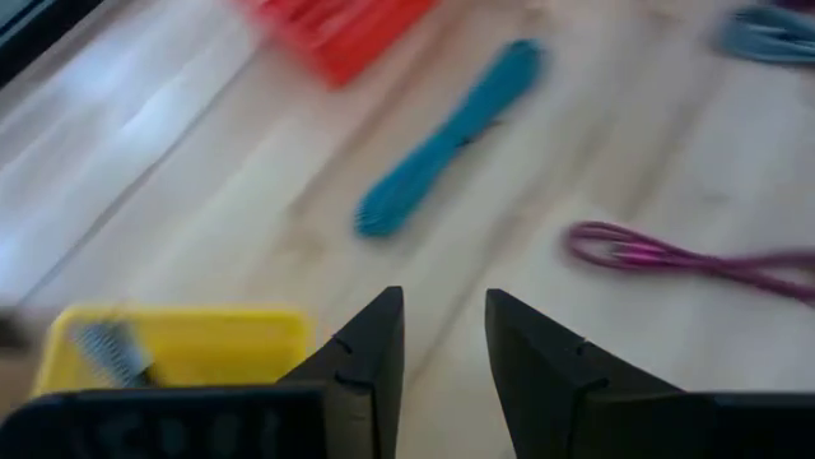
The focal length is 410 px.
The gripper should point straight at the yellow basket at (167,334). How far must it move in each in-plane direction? left by 4.7 inches, down by 2.0 inches
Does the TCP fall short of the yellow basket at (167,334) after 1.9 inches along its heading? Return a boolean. true
